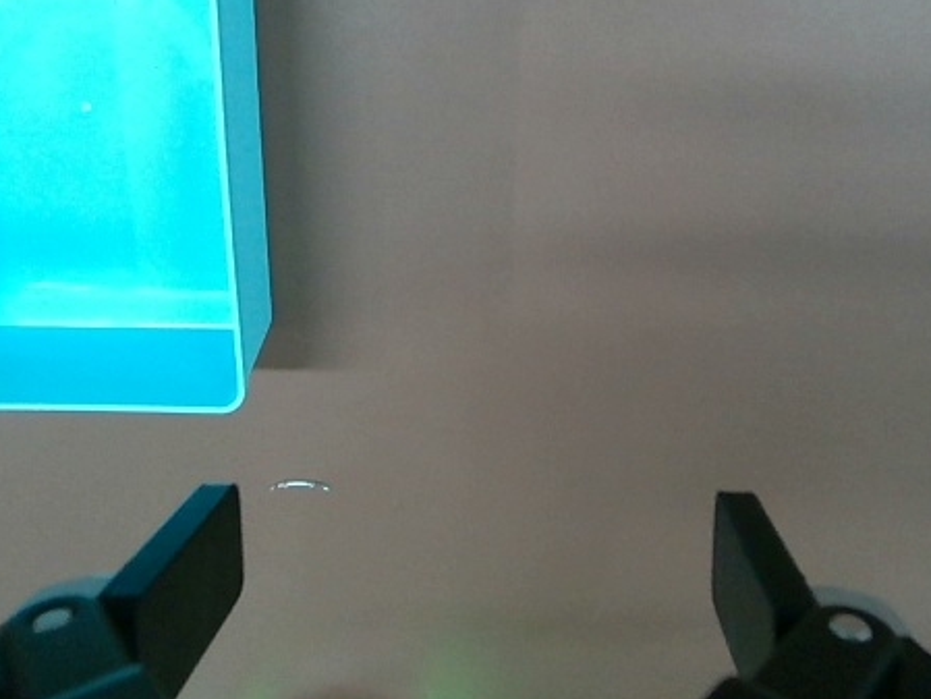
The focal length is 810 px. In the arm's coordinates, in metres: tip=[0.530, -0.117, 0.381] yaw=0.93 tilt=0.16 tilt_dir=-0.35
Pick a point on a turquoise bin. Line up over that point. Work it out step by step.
Turquoise bin: pixel (233, 123)
Spot straight below the gripper: (486, 187)
Offset right in the image ≈ -0.144 m
Offset up in the image ≈ 0.054 m
Image right, in the arm's axes = (cos(yaw), sin(yaw)) = (cos(0.93), sin(0.93)) = (0.598, 0.802)
Image up, in the arm's axes = (-sin(yaw), cos(yaw)) = (-0.802, 0.598)
Move = offset right × image right + offset up × image up = -0.144 × (0.598, 0.802) + 0.054 × (-0.802, 0.598) = (-0.129, -0.083) m
New position = tip + move = (0.530, -0.117) + (-0.129, -0.083) = (0.401, -0.200) m
Distance to move = √((-0.129)² + (-0.083)²) = 0.153 m
Already lined up (within 0.02 m)? 0.153 ≥ 0.02, so no
